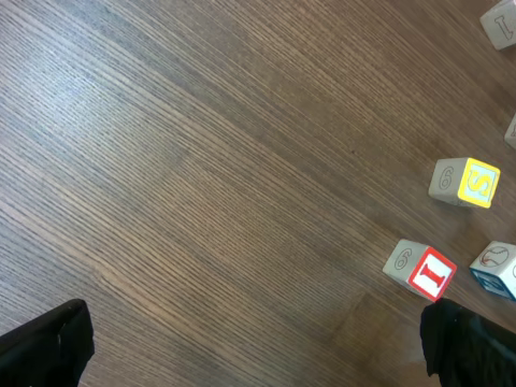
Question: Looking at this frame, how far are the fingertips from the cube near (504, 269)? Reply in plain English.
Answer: Measured at the fingertips, my distance to the cube near (504, 269) is 23.8 cm.

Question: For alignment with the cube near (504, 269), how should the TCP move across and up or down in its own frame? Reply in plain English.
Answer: The sideways and vertical offset from the gripper's axis to the cube near (504, 269) is 17.7 cm to the right and 8.8 cm down.

